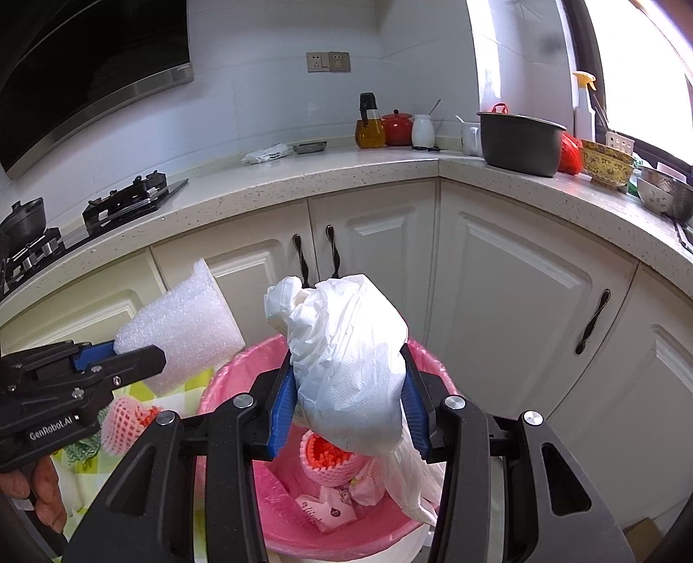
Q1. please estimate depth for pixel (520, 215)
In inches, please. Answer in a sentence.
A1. Pixel (520, 215) is at a depth of 14.7 in.

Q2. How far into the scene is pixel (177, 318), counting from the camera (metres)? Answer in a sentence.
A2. The camera sees pixel (177, 318) at a depth of 0.138 m.

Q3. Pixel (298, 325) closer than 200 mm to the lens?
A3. yes

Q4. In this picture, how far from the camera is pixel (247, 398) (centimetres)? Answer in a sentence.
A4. From the lens, pixel (247, 398) is about 7.7 cm away.

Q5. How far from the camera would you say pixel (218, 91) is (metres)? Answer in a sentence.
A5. Seen from the camera, pixel (218, 91) lies at a depth of 0.667 m.

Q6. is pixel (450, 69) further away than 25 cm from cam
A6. yes

